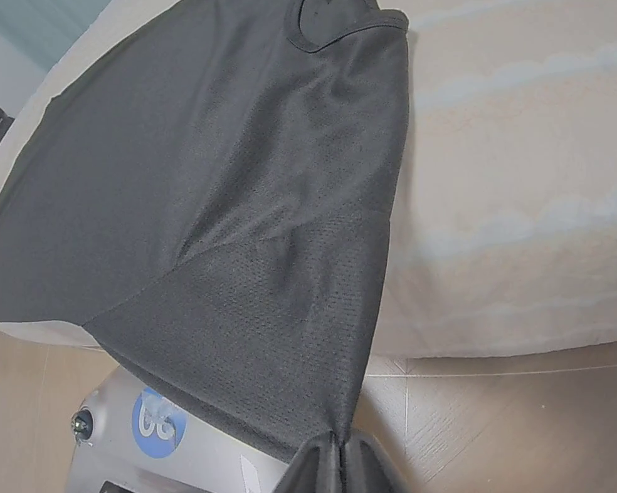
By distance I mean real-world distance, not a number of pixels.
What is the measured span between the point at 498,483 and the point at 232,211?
0.489 m

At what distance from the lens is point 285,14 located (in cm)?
23.4

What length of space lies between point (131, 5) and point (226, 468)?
952mm

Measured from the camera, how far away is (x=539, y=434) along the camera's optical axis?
34.5 centimetres

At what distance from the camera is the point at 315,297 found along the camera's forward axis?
0.421 ft

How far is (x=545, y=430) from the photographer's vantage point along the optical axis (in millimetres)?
344

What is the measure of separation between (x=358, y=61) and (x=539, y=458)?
517 mm

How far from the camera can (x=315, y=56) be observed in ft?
0.621

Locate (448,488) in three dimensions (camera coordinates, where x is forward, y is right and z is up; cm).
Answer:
(36.5, 19.6, -34.3)

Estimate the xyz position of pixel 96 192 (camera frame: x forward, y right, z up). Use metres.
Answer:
(0.244, -0.175, 0.047)

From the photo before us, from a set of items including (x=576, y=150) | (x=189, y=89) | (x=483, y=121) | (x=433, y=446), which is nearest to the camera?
(x=576, y=150)

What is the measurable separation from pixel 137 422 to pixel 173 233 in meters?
0.295

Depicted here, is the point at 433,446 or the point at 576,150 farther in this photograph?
the point at 433,446

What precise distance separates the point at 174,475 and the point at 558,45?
1.549ft

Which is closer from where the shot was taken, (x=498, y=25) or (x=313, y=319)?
(x=313, y=319)

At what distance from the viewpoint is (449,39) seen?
16.0 centimetres

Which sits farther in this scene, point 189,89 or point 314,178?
point 189,89

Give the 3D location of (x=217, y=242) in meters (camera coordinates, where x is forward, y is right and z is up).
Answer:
(0.171, -0.048, 0.002)

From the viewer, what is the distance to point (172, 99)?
0.819 ft

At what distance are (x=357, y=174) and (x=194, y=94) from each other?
6.72 inches

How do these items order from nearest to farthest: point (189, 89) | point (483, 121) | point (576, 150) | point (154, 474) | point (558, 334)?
point (576, 150)
point (483, 121)
point (558, 334)
point (189, 89)
point (154, 474)

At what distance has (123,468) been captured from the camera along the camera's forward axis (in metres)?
0.320

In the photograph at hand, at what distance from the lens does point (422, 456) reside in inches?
15.86
